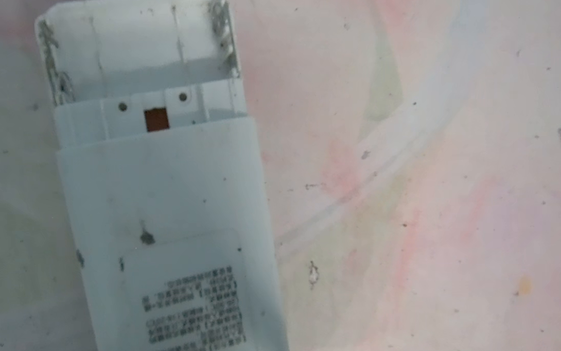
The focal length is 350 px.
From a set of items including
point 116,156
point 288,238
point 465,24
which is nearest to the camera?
point 116,156

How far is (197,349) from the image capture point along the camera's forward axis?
8.9cm

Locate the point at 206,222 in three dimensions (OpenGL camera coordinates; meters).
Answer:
(-0.020, -0.012, -0.090)

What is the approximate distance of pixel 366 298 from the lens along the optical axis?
0.127m

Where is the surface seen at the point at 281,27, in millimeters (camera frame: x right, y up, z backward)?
(-1, 44, -118)

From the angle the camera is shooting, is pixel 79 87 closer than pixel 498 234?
Yes

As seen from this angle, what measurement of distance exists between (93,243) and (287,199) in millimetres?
62

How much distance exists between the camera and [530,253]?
15.2 centimetres

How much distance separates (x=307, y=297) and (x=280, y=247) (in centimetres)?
1.9

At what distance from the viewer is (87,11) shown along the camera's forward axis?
0.284ft

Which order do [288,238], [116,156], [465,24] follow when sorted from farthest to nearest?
[465,24], [288,238], [116,156]

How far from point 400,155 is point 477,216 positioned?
0.123ft

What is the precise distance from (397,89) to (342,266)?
2.35 inches

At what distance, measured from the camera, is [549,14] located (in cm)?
15.4

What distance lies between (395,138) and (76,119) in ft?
0.339

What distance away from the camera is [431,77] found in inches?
5.39

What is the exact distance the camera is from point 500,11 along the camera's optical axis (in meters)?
0.147

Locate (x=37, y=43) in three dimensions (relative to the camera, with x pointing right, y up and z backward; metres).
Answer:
(-0.070, 0.036, -0.091)

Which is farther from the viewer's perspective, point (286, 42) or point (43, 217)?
point (286, 42)

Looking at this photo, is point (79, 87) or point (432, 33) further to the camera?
point (432, 33)

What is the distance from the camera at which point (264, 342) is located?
9.7cm

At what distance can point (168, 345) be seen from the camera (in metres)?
0.086

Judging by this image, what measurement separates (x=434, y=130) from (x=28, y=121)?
13.4 cm
